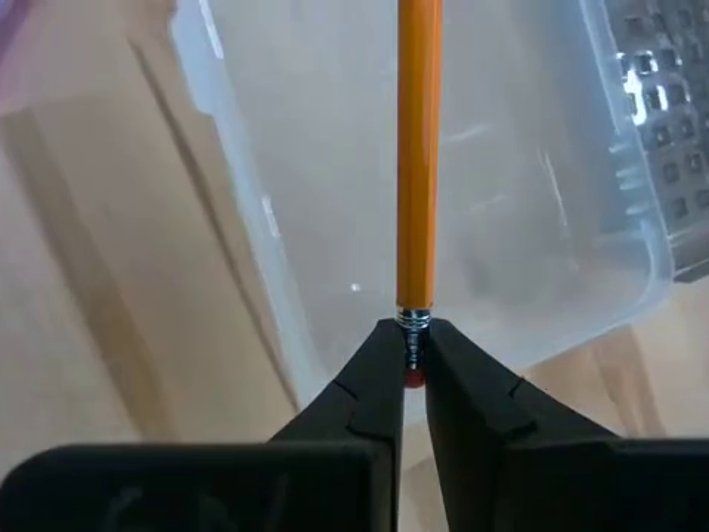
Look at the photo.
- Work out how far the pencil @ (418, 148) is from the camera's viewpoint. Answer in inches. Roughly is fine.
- Close to 3 inches.
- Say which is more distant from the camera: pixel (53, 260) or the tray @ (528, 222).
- the tray @ (528, 222)
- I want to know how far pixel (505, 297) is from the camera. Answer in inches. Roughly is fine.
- 7 inches, roughly.
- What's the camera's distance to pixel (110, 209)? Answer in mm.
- I'd estimate 144 millimetres.
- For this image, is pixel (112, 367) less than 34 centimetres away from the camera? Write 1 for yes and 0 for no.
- 1
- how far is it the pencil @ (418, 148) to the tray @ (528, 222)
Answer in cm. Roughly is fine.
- Just about 12 centimetres.
